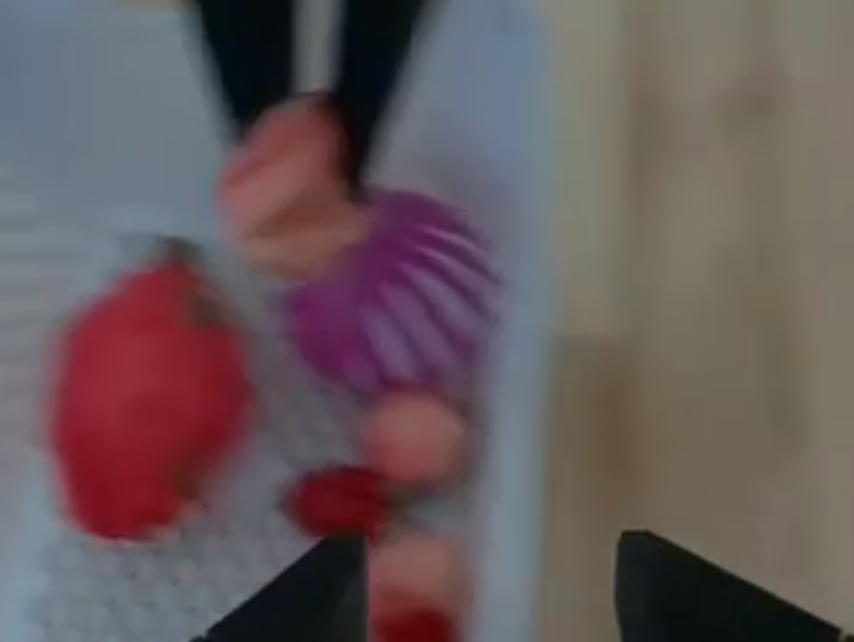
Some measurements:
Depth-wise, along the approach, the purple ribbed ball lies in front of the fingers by 12.0 centimetres.
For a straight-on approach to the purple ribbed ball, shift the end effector 1.6 centimetres left and 1.4 centimetres up.
